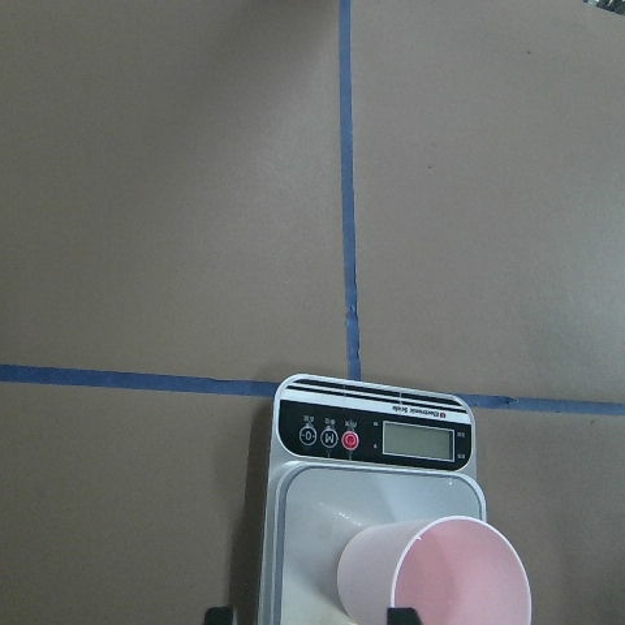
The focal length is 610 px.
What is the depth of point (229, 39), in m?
0.455
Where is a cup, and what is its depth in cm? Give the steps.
Location: (449, 567)
Endpoints: (337, 570), (524, 570)
Size in pixels = 524 - 337 = 187 px
True size ≈ 9.9 cm
Distance = focal length * true size / size in pixels = 610 * 9.9 / 187 = 32.3 cm
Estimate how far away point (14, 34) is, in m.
0.402
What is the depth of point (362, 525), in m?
0.365
